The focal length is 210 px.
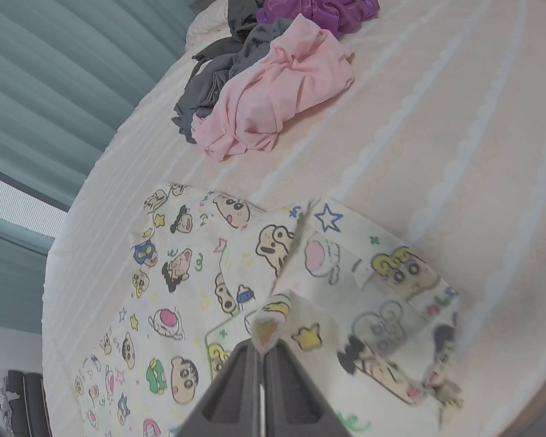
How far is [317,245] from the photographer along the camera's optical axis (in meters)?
0.19

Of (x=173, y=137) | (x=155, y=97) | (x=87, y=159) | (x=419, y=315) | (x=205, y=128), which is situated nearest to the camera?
(x=419, y=315)

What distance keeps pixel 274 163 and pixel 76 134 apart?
1.49 metres

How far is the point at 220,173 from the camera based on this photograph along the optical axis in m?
0.30

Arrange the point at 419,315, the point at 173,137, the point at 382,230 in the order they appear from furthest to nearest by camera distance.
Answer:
the point at 173,137 > the point at 382,230 > the point at 419,315

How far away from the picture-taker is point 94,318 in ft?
1.10

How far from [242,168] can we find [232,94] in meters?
0.10

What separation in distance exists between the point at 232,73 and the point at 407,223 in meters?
0.32

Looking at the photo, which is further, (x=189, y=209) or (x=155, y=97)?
(x=155, y=97)

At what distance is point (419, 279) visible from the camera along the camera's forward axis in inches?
5.20

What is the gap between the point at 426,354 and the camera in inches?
4.17

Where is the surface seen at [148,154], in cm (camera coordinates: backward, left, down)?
(-49.2, 32.0, -17.0)

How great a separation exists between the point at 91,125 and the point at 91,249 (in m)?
1.07

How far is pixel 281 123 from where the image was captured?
0.828ft

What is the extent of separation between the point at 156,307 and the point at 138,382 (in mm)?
117

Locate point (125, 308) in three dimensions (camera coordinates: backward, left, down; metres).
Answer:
(-0.286, 0.240, 0.147)

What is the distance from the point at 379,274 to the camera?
15.2 cm

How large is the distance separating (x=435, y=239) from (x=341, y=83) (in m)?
0.21

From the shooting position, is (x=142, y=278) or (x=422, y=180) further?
(x=142, y=278)

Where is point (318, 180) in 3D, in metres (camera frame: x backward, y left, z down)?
(-0.218, -0.047, -0.039)

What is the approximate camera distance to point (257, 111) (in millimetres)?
234

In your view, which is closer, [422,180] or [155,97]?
[422,180]

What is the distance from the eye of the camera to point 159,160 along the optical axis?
0.43 metres
